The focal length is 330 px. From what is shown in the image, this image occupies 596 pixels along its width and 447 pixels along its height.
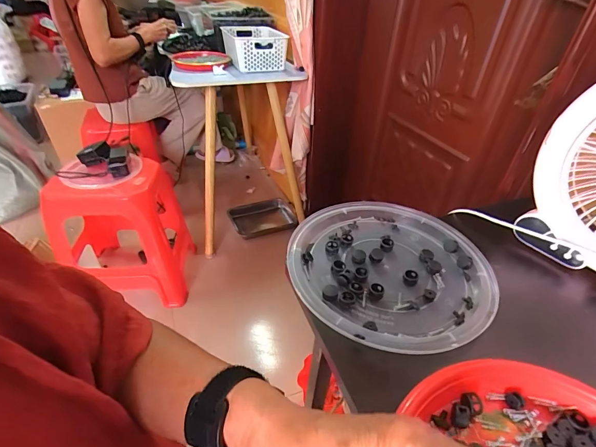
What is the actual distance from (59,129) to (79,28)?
24.76 inches

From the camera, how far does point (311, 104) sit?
1.30 m

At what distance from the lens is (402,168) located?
4.220 ft

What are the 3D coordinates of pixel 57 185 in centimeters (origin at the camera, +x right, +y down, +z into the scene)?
(-71.0, -11.2, 98.8)

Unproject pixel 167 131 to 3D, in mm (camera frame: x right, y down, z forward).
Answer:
(-596, -418, 1540)

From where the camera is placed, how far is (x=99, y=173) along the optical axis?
1046 mm

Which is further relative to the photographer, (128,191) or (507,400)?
(128,191)

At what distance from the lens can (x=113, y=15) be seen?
117.5 cm

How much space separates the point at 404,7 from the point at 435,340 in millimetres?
1224

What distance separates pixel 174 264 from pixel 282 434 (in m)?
1.20

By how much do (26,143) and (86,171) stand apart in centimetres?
71.2

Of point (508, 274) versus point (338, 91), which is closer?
point (508, 274)

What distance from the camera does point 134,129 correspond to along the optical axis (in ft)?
4.57

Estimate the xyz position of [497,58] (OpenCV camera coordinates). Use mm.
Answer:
(482, -396, 812)

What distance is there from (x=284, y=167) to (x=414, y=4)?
0.77 m

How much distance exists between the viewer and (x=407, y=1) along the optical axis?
1.17 m

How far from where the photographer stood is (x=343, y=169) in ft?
5.25

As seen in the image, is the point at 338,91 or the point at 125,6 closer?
the point at 338,91

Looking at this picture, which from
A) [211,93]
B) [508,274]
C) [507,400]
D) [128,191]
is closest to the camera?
[507,400]

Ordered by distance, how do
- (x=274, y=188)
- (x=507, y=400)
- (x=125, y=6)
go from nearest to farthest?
(x=507, y=400), (x=274, y=188), (x=125, y=6)

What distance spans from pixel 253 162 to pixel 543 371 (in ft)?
6.29

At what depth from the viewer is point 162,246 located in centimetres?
122.3

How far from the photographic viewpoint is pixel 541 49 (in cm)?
73.7
